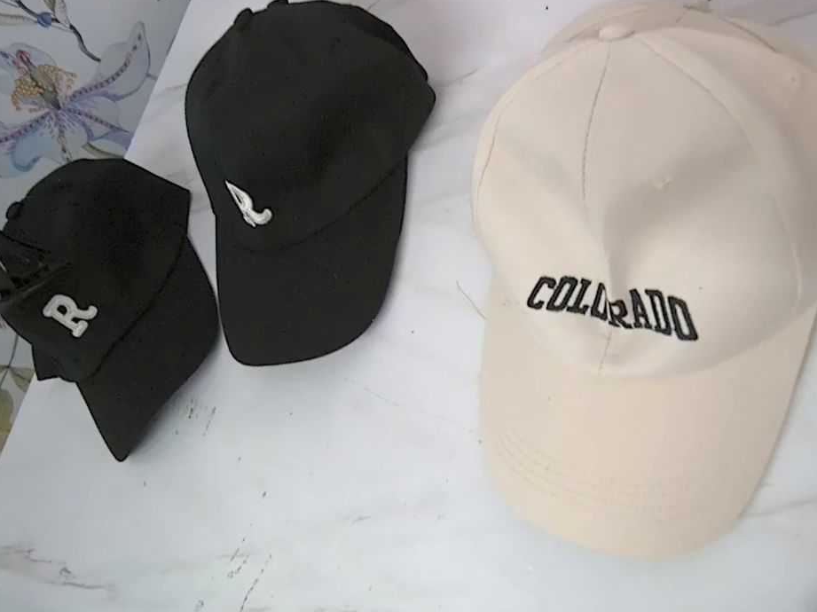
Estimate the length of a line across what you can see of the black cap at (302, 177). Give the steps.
Physical span ≈ 14.2 cm
Opposite edges: (209, 194), (406, 159)
Apparent span = sqrt((406 - 209)^2 + (194 - 159)^2) = 200 px
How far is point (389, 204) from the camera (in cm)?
41.7
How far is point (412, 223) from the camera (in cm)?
42.0
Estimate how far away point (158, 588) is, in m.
0.454
